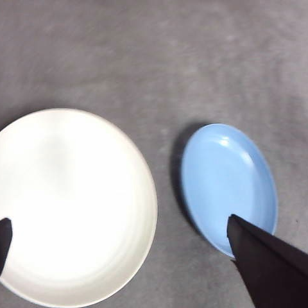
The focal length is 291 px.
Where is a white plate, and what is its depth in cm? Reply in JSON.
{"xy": [63, 204], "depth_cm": 32.0}
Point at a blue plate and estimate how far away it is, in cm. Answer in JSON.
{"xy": [228, 186], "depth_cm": 45.8}
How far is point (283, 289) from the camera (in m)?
0.086
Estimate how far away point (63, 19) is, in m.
0.391
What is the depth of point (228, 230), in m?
0.121
